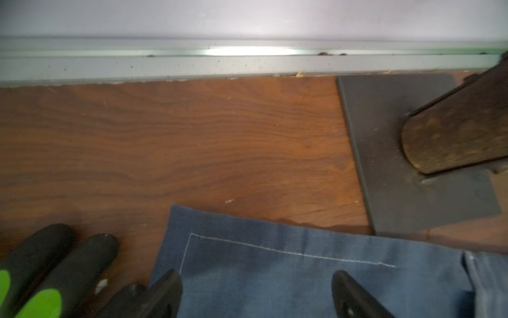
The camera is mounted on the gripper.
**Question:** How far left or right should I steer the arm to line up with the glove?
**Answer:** Left: 10.7 centimeters

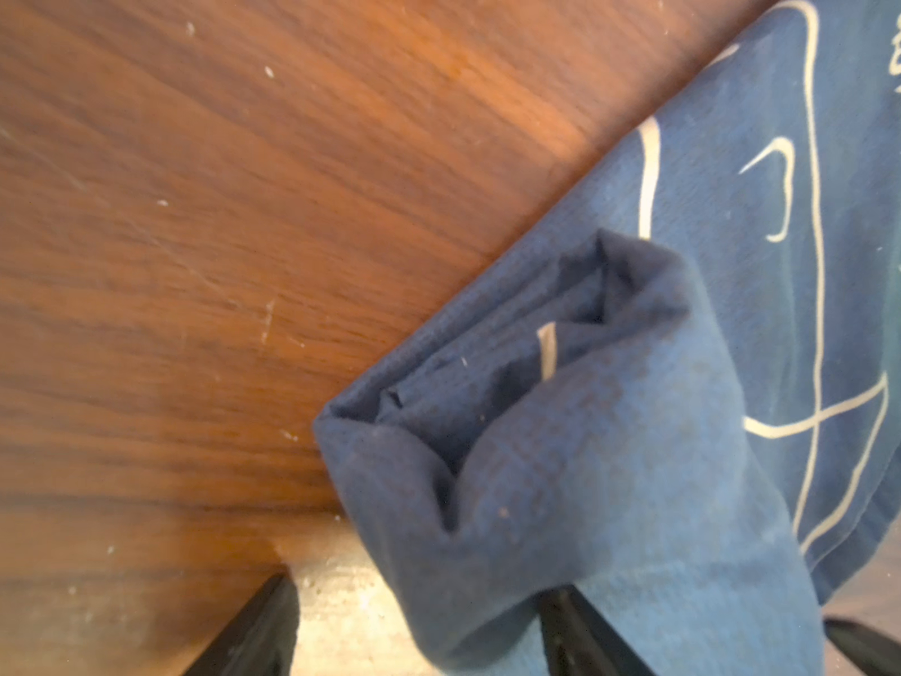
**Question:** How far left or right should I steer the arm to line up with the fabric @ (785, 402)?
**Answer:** Right: 15.8 centimeters

